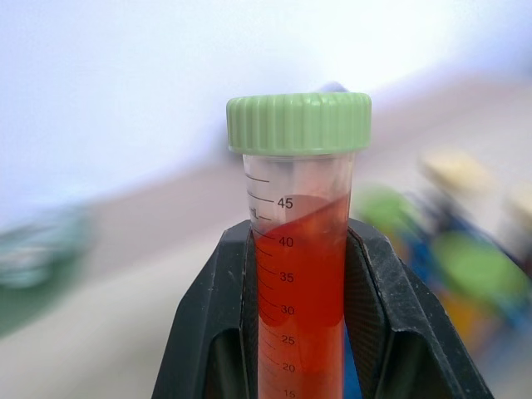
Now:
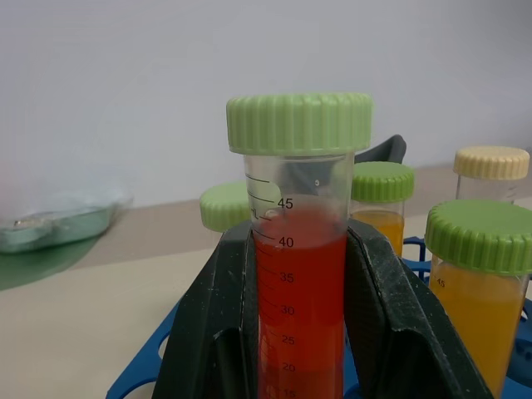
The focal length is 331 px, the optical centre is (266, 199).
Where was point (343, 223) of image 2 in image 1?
on the gripper
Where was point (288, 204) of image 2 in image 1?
moved
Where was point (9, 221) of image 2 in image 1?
out of view
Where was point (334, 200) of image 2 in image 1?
moved
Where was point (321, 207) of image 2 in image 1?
moved
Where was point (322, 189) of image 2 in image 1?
moved
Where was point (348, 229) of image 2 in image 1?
on the gripper
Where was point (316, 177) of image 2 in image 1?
moved
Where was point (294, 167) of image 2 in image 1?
moved
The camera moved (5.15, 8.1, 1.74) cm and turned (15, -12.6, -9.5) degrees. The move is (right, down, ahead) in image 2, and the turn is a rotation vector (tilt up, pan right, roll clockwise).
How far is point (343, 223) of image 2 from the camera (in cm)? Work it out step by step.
Match in image 1: it moves with the camera, so can't triangulate
Estimated depth ~ 7.8 cm
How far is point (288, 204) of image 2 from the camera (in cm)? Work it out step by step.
Match in image 1: it moved, so can't triangulate
Estimated depth ~ 7.2 cm
